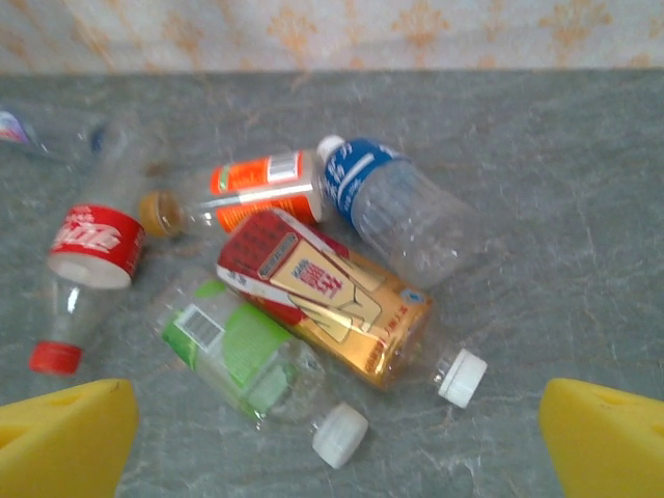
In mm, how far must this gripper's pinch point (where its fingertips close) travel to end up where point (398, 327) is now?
138

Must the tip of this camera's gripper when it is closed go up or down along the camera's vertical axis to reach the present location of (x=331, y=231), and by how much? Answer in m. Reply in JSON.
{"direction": "up", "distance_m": 0.047}

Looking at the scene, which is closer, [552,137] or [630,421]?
[630,421]

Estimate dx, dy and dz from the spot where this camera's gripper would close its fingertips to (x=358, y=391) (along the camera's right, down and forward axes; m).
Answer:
(0.015, 0.064, 0.181)

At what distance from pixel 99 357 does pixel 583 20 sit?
0.52 meters

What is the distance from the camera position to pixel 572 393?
8.2 cm

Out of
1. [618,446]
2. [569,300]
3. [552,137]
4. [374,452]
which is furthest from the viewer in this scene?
[552,137]

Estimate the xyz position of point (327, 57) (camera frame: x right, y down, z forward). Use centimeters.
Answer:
(-1.0, -21.7, 46.6)

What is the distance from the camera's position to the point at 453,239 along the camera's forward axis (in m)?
0.27

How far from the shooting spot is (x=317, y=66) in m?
0.47

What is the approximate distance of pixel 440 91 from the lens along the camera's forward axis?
0.41 m

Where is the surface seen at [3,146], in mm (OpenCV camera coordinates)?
(-411, -122, 497)

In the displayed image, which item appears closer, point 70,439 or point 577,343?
point 70,439

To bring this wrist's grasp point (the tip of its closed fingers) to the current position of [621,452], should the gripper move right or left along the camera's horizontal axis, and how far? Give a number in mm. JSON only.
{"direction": "right", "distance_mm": 48}

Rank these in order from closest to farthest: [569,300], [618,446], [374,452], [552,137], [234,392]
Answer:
1. [618,446]
2. [234,392]
3. [374,452]
4. [569,300]
5. [552,137]

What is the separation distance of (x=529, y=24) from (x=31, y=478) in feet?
1.55

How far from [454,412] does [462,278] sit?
9.6cm

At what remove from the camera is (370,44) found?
1.453 ft

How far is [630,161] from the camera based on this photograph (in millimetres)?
331

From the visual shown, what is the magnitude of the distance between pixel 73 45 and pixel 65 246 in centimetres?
38.6

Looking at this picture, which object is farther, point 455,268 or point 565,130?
point 565,130

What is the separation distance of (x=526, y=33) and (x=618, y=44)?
0.09 metres

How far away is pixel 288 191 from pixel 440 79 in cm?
22.8

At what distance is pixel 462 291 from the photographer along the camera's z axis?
0.30 meters

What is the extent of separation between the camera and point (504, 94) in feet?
1.29

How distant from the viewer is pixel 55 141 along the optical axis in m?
0.42

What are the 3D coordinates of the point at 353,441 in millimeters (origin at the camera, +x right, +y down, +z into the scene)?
(10, 110, 227)
